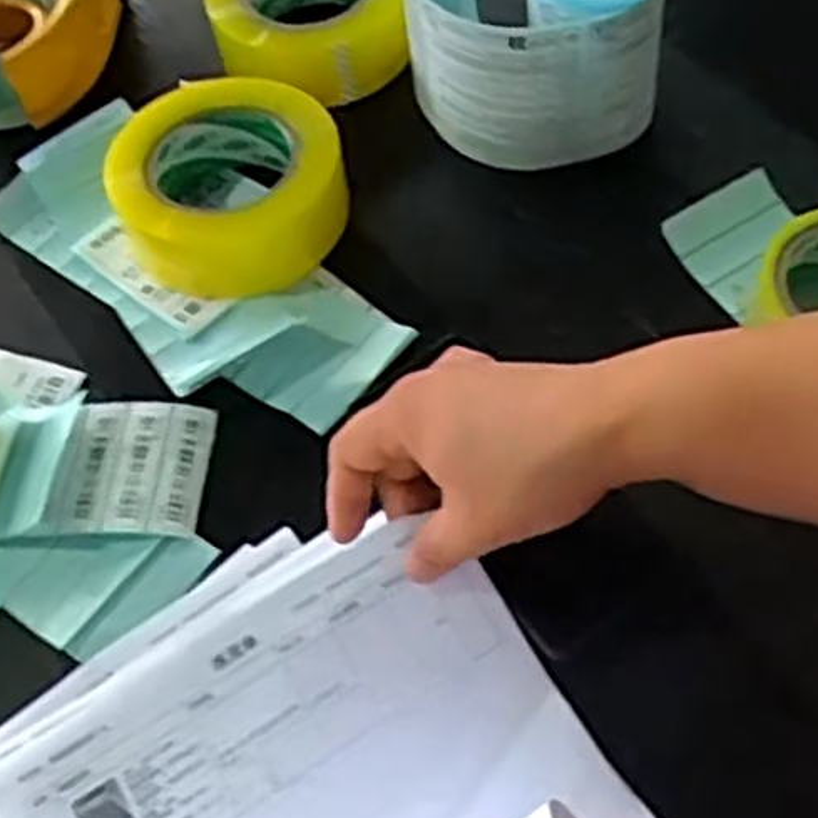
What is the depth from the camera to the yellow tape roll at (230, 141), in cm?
62.6
